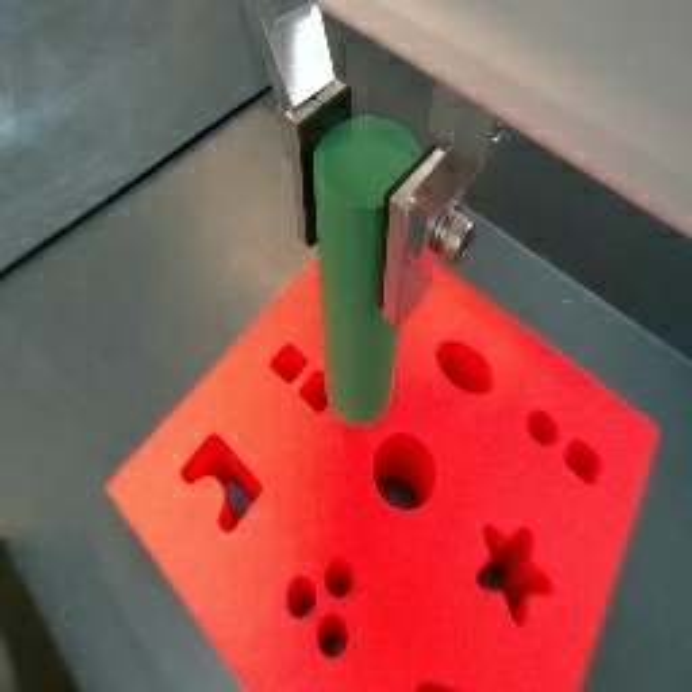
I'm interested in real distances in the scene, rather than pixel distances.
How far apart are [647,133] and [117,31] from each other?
0.482 m

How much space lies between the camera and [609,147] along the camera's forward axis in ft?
0.217

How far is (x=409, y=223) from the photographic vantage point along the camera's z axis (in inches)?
4.16

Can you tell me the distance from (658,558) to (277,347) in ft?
0.859

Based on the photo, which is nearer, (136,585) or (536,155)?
(136,585)

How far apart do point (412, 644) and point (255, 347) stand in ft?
0.512

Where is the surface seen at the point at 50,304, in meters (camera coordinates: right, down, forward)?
(-0.239, -0.026, 0.347)

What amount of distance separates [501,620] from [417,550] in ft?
0.149

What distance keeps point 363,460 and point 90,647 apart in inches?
6.83

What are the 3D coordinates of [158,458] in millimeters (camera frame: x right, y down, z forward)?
(-101, 47, 236)

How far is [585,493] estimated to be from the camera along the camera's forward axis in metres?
0.231

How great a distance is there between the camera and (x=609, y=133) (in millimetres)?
65

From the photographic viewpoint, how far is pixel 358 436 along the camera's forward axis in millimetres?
244

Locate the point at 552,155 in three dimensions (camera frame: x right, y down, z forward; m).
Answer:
(0.171, -0.114, 0.334)

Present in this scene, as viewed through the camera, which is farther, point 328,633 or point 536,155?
point 536,155

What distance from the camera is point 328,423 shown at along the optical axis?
24.8cm

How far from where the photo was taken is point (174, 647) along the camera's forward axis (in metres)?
0.237

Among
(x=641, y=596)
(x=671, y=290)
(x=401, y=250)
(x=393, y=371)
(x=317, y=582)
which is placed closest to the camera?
(x=401, y=250)

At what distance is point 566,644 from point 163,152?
1.467 feet

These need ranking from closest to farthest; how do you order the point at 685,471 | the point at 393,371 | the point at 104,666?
the point at 393,371 < the point at 104,666 < the point at 685,471

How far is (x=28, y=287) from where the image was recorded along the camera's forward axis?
13.97 inches

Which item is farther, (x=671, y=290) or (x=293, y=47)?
(x=671, y=290)

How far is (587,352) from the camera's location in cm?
33.6
